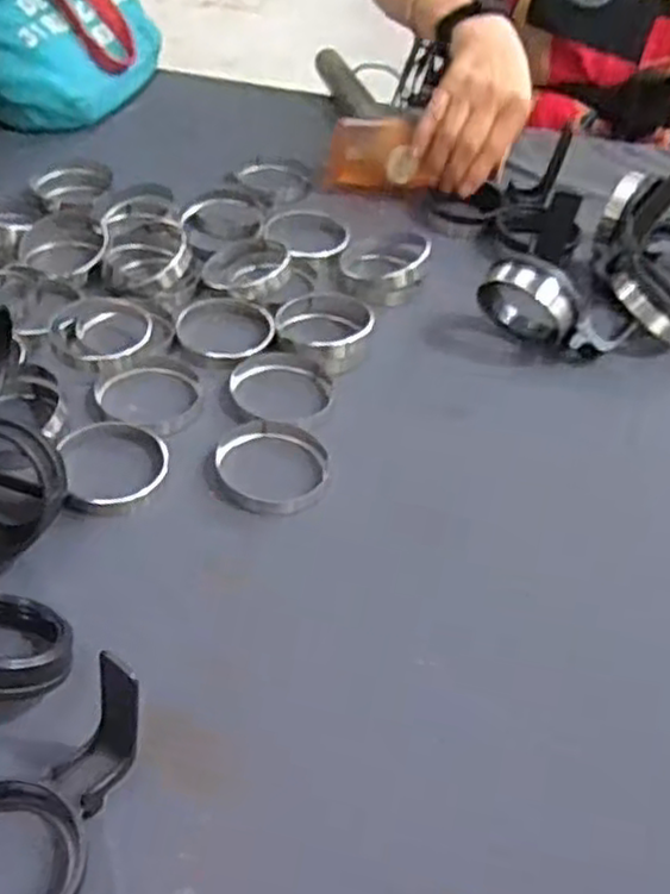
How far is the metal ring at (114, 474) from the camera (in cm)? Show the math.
Endpoints: (58, 449), (169, 449)
Actual size ≈ 6.9 cm
Apparent size = 169 - 58 = 111 px
Focal length ≈ 810 px
Depth = focal length × actual size / apparent size = 810 × 6.9 / 111 = 50.4 cm
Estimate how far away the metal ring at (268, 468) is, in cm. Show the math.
Endpoints: (208, 468), (330, 468)
Actual size ≈ 7.8 cm
Apparent size = 330 - 208 = 122 px
Depth = focal length × actual size / apparent size = 810 × 7.8 / 122 = 51.8 cm
